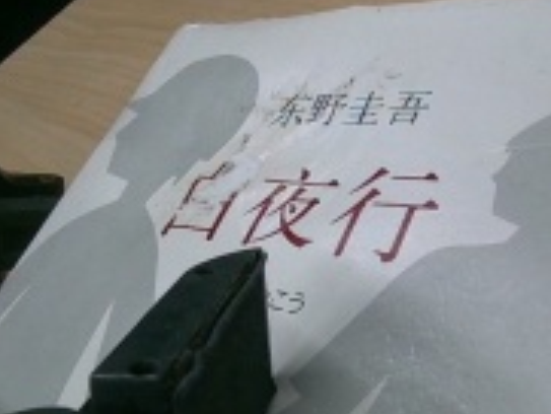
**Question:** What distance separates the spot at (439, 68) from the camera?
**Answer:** Around 14.0 cm.

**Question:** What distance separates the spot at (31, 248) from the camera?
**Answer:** Around 18.6 cm.

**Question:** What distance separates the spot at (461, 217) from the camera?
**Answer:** Around 10.0 cm.

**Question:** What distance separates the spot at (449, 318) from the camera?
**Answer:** Around 8.9 cm.

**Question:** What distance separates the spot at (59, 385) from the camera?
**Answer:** Around 13.1 cm.

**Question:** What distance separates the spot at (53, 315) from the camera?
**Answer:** Around 15.5 cm.

